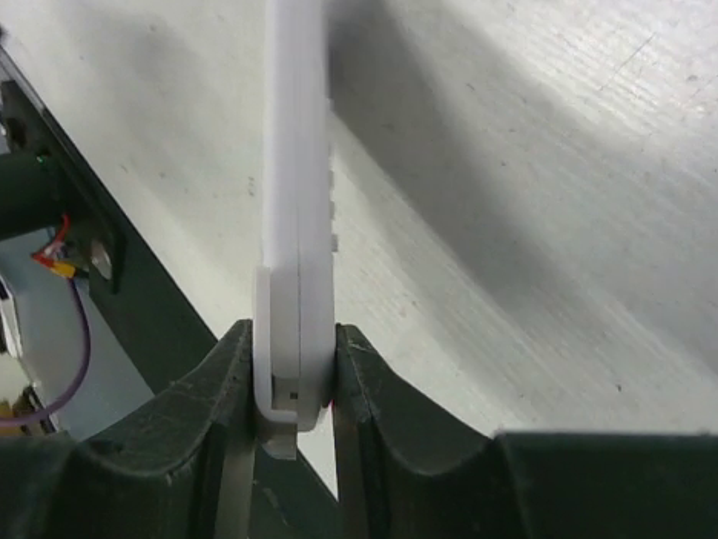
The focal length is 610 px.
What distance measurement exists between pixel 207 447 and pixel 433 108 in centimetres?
13.5

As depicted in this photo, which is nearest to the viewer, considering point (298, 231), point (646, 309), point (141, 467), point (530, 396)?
point (141, 467)

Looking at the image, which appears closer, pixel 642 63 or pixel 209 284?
pixel 642 63

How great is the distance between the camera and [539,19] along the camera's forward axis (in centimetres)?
15.3

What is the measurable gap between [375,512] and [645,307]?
0.111 m

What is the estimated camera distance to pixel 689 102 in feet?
0.448

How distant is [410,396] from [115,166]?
0.336 m

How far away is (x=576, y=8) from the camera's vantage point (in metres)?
0.146

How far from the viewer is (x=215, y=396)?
95 millimetres

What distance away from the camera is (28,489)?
0.034m

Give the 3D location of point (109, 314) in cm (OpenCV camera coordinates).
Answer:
(-20.6, 3.7, 48.2)

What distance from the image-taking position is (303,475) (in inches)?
12.88

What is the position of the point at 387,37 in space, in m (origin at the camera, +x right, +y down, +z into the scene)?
(0.009, -0.072, 0.188)

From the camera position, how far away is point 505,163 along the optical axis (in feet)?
0.571

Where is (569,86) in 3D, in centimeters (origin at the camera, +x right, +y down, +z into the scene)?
(5.2, -4.5, 15.4)

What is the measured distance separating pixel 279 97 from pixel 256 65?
10.0 cm

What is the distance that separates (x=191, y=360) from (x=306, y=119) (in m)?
0.275

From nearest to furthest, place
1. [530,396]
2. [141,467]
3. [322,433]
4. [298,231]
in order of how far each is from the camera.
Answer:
[141,467]
[298,231]
[530,396]
[322,433]

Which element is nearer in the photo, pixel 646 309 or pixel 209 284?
pixel 646 309

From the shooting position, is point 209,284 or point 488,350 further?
point 209,284

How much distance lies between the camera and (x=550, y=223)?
6.73 inches

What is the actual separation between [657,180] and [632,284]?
0.092 feet

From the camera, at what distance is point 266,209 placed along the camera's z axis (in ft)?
0.449
